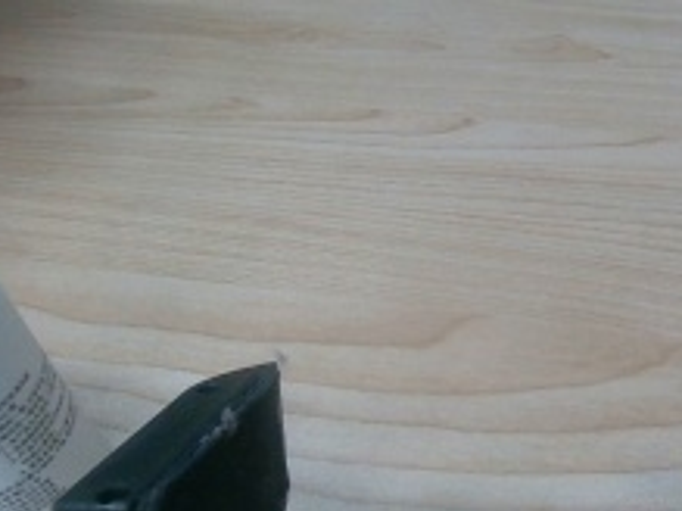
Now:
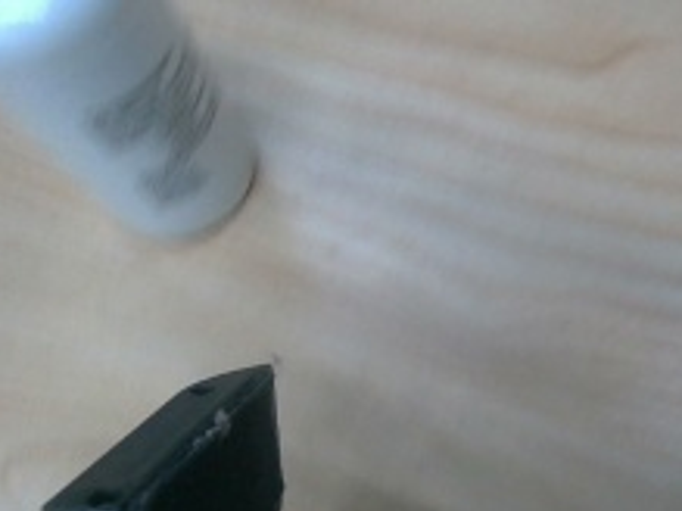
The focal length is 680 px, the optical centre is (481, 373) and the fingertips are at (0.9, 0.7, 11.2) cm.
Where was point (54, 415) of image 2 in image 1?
out of view
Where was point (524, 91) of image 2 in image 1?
[371, 372]
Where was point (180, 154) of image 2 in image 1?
[31, 474]
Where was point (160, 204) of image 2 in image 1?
out of view
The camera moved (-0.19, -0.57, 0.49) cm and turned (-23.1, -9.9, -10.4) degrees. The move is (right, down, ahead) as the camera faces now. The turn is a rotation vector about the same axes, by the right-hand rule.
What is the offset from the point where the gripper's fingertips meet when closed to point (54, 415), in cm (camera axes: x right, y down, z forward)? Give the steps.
Same point in image 1: out of view, so can't triangulate
Depth ≈ 12.2 cm
Right of the camera = (x − centre x) × depth / focal length = (54 − 481) × 12.2 / 680 = -7.7 cm
Down from the camera = (y − centre y) × depth / focal length = (415 − 373) × 12.2 / 680 = 0.8 cm
Offset = (right, down, depth) − fingertips = (-7.7, 0.8, 12.2) − (0.9, 0.7, 11.2) = (-8.6, 0.1, 1.0) cm
Would closing now pinch that exact spot? no
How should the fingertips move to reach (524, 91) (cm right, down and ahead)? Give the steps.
Same point in image 1: (371, 372)
Lens distortion: small, but there's too little parallax to triangulate reliably
Depth ≈ 14.1 cm
Right of the camera = (x − centre x) × depth / focal length = (524 − 481) × 14.1 / 680 = 0.9 cm
Down from the camera = (y − centre y) × depth / focal length = (91 − 373) × 14.1 / 680 = -5.8 cm
Offset = (right, down, depth) − fingertips = (0.9, -5.8, 14.1) − (0.9, 0.7, 11.2) = (0.0, -6.5, 2.9) cm
Would closing now pinch that exact spot? no
